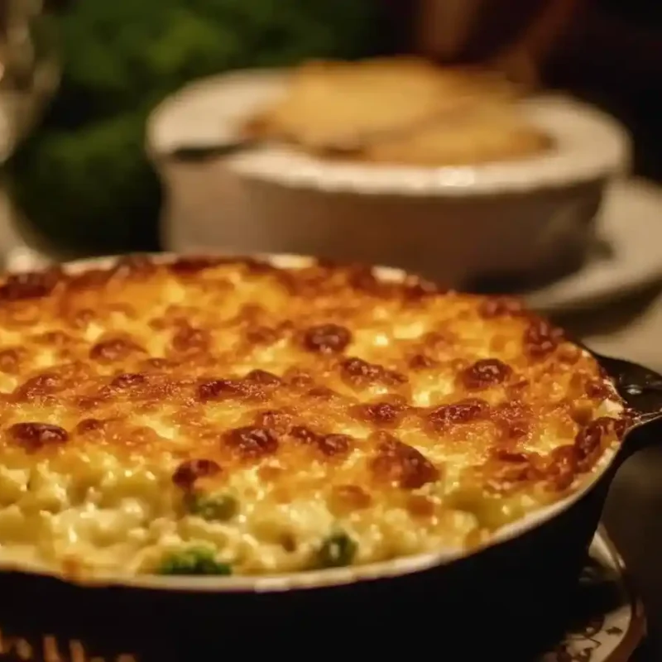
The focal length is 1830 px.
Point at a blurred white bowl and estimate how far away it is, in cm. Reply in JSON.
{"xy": [382, 197], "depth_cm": 78.3}
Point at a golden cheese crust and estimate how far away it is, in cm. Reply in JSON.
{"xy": [235, 412], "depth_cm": 59.9}
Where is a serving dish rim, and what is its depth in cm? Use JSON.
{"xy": [145, 580], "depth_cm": 51.1}
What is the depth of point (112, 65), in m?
0.954
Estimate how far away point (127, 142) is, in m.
0.914
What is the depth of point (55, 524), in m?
0.548
